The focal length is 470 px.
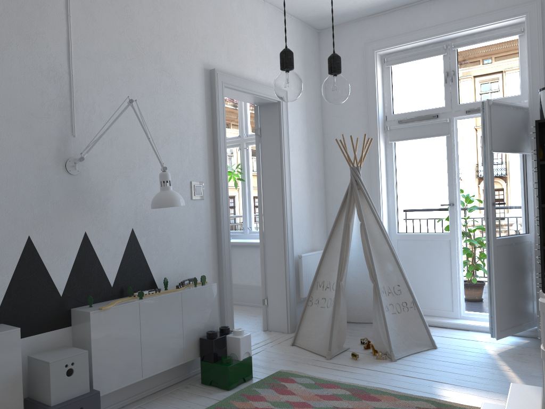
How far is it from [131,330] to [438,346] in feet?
7.67

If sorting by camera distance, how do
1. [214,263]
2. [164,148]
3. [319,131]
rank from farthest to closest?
[319,131], [214,263], [164,148]

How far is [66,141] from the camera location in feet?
8.41

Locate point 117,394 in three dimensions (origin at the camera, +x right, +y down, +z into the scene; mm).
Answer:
(-899, 1084, 2746)

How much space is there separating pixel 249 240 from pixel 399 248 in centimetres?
180

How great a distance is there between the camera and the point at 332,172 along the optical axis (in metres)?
4.80

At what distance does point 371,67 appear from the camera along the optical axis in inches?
177

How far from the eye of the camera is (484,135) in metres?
3.56

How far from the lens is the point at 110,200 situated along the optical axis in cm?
278

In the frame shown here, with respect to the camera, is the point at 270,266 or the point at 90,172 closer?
the point at 90,172

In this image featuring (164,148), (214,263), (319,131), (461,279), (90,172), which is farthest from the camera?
(319,131)

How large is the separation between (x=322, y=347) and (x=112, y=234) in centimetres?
180

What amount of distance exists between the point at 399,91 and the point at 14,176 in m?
3.45

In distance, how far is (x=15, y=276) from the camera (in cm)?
232

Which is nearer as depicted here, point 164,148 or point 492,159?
point 164,148

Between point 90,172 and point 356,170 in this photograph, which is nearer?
point 90,172

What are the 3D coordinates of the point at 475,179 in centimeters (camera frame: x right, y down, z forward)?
(1074, -155, 2503)

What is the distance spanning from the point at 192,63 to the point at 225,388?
2213mm

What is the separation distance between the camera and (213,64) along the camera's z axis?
354 centimetres

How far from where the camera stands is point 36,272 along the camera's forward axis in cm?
241

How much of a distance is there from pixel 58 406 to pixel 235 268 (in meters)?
3.46

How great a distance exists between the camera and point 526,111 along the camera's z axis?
3.81 meters

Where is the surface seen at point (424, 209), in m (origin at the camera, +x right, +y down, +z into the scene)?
(1.42, 0.01, 4.41)
